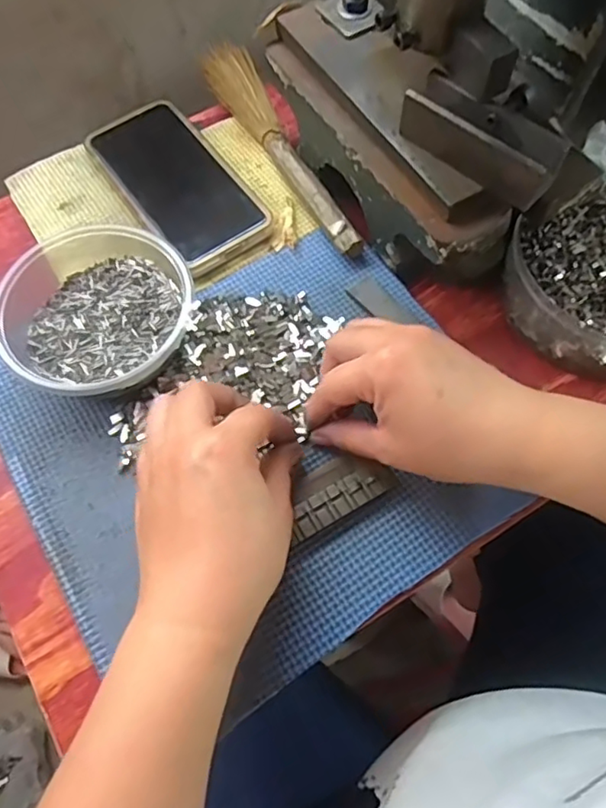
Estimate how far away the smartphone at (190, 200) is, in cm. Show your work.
Edges: (119, 119), (239, 256)
Physical span across the view: about 13.1 cm
Apparent span = sqrt((239 - 119)^2 + (256 - 119)^2) = 182 px
Focal length: about 590 px
Distance from the camera = focal length * physical span / apparent span = 590 * 13.1 / 182 = 42.5 cm
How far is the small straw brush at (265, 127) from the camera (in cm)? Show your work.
Edges: (216, 46), (344, 255)
Physical span across the view: about 18.0 cm
Apparent span = sqrt((344 - 216)^2 + (255 - 46)^2) = 245 px
Distance from the camera = focal length * physical span / apparent span = 590 * 18.0 / 245 = 43.3 cm
